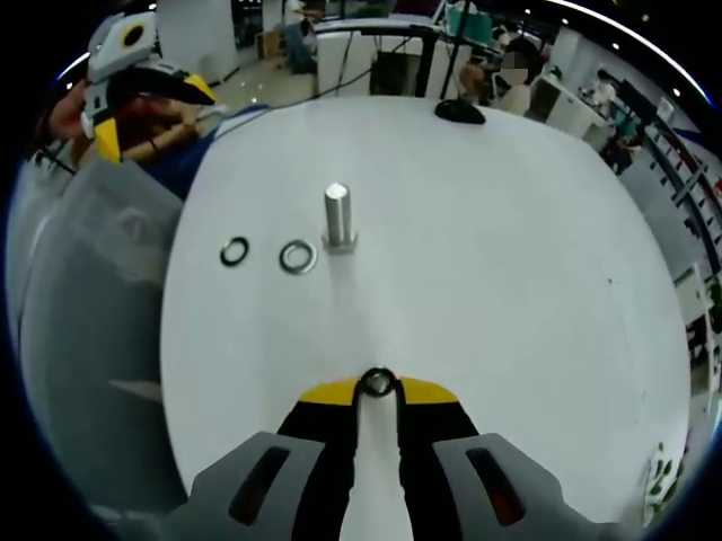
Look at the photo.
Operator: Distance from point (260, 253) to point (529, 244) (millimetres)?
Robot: Best guess: 300 millimetres.
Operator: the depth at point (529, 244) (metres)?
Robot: Around 0.240 metres.
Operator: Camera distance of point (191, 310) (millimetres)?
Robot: Maybe 183 millimetres.
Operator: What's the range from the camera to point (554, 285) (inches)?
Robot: Looks like 8.5 inches.
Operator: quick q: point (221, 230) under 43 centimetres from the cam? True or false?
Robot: true
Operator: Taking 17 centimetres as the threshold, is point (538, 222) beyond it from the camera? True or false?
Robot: true
